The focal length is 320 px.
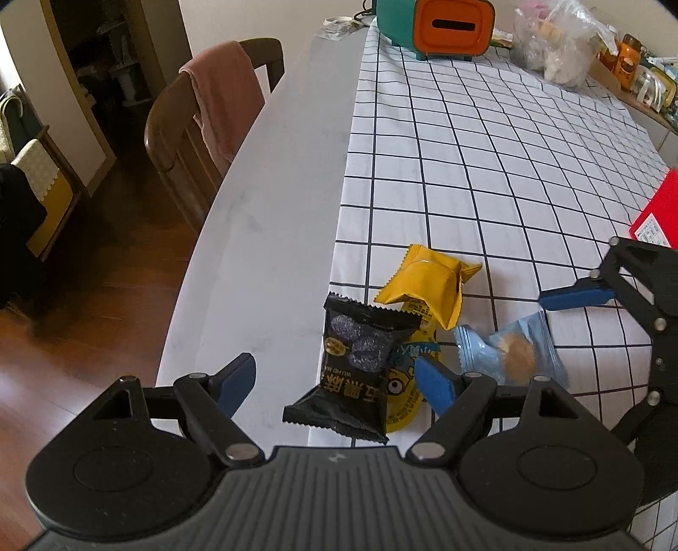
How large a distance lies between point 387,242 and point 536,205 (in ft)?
0.564

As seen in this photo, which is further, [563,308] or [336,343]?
[563,308]

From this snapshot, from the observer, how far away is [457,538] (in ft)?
0.117

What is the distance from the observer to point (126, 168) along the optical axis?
1597 mm

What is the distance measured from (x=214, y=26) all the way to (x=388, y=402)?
1150mm

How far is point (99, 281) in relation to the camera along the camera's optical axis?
114.3 cm

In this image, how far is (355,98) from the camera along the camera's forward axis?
0.375 metres

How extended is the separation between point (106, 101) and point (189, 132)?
291.7cm

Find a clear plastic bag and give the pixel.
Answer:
(555, 43)

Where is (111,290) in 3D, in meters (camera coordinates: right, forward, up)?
(-0.969, 1.122, -0.035)

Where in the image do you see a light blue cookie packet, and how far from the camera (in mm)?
(513, 352), 175 mm

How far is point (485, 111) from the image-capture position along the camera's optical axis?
0.364m

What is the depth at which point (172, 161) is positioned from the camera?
1.287ft

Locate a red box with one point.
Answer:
(656,216)

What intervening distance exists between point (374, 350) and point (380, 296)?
4.9 cm

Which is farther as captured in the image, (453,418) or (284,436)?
(284,436)

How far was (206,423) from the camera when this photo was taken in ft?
0.222

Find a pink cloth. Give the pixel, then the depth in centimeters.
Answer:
(220,101), 50.1 centimeters

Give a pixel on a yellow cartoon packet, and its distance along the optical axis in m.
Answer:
(403, 377), 0.183 m

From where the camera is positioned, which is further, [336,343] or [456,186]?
[456,186]

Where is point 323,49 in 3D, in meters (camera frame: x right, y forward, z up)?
(-0.023, 0.498, 0.456)

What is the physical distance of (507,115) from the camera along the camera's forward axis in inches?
14.29

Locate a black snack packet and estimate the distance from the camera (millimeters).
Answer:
[356, 364], 156 millimeters
